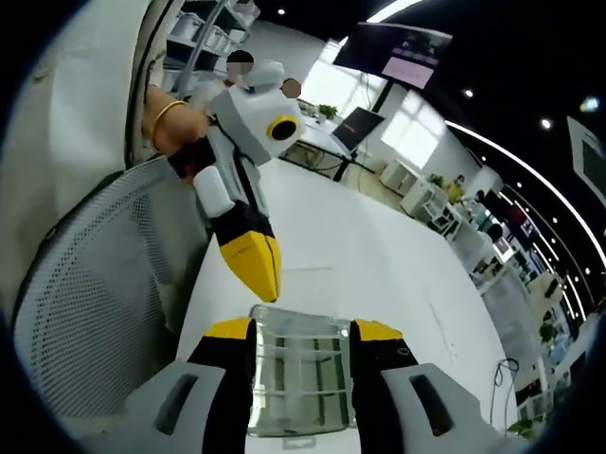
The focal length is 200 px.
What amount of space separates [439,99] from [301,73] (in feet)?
11.148

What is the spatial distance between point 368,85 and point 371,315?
4.963 m

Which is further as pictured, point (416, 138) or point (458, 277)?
point (416, 138)

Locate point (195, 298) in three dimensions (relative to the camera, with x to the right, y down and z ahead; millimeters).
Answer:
(-150, 93, 238)

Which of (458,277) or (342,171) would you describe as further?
(342,171)

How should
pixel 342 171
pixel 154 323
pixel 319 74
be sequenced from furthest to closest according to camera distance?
pixel 319 74
pixel 342 171
pixel 154 323

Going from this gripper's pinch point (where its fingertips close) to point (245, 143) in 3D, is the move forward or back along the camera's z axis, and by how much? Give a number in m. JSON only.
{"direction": "forward", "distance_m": 0.027}

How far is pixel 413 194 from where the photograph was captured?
349.8 centimetres

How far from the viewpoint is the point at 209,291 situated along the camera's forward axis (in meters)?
0.257

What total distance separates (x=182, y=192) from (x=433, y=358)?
1.901ft

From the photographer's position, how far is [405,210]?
11.883 ft

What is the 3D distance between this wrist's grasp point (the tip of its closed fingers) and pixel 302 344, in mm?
163

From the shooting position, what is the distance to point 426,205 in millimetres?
3165

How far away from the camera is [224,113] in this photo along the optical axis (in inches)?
4.92

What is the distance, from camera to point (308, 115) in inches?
110.79

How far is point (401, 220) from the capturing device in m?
0.846

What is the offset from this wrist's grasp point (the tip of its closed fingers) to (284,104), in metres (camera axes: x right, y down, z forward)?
(-0.019, -0.162, 0.010)

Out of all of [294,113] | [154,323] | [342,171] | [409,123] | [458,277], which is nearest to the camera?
[294,113]

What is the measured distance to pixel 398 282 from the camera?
0.471 meters

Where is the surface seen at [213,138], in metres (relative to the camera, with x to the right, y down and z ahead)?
(-0.061, -0.063, 0.115)

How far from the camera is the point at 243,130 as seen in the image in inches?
5.44

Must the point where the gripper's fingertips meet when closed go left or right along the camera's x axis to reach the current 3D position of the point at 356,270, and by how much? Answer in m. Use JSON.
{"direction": "right", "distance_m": 0.115}

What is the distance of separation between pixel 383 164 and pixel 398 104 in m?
1.646

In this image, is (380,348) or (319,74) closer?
(380,348)

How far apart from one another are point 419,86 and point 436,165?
5390mm

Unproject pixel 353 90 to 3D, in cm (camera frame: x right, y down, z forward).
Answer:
(114.0, -323.1, 365.2)

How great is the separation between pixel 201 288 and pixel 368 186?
3916 mm
